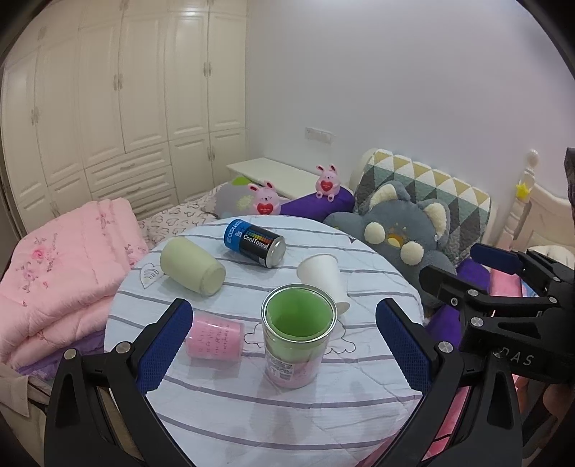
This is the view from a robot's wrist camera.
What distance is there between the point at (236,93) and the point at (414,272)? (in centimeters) 201.2cm
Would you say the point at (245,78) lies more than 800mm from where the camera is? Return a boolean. true
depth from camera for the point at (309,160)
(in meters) 1.554m
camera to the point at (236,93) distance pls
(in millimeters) 1736mm
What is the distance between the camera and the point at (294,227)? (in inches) 20.7in
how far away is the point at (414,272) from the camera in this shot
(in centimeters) 72.5cm
